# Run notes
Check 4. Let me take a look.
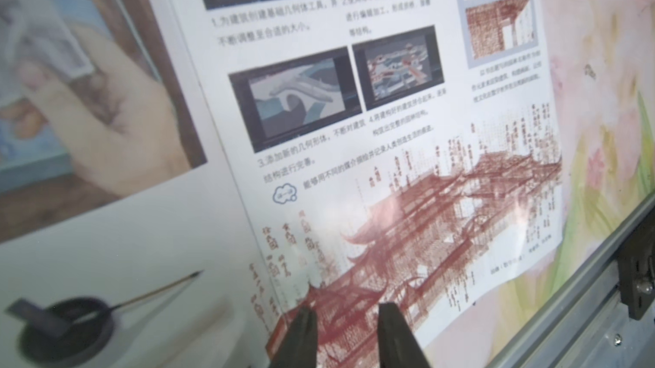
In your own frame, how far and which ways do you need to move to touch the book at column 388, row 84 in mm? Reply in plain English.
Should be 16 millimetres right, 59 millimetres up and 61 millimetres forward.
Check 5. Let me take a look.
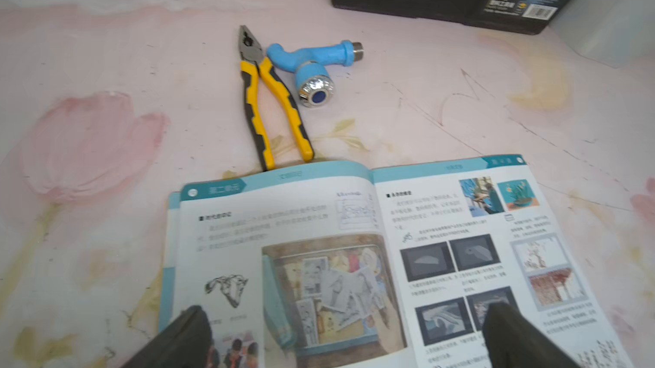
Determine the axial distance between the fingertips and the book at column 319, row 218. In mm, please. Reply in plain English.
Approximately 143 millimetres.
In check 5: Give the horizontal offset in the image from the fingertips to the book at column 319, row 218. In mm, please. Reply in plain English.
It's 26 millimetres left.
